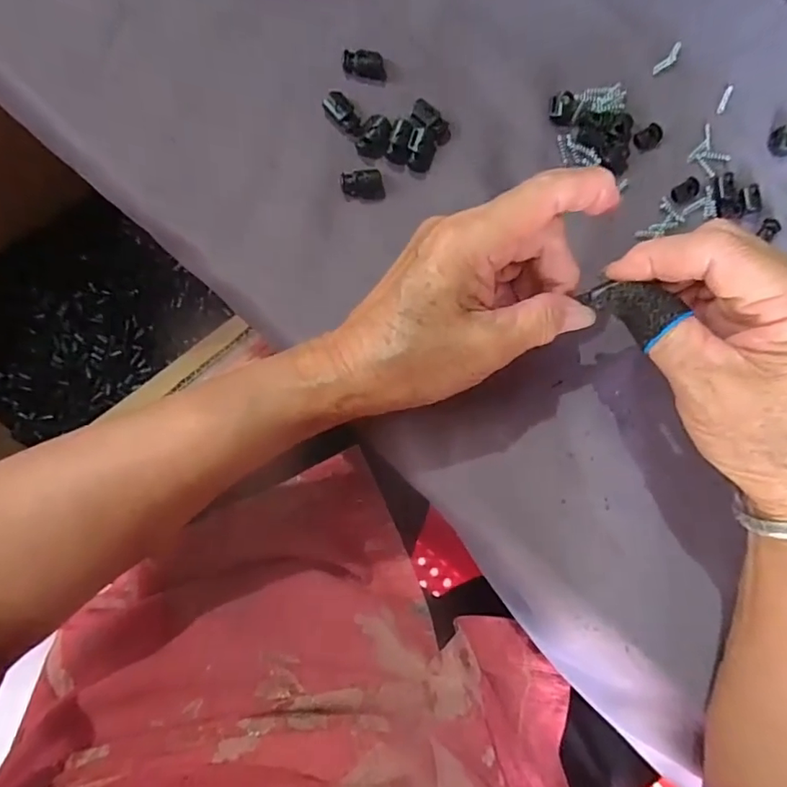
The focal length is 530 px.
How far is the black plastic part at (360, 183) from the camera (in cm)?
27.7
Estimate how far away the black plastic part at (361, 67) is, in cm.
27.8
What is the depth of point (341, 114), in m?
0.274
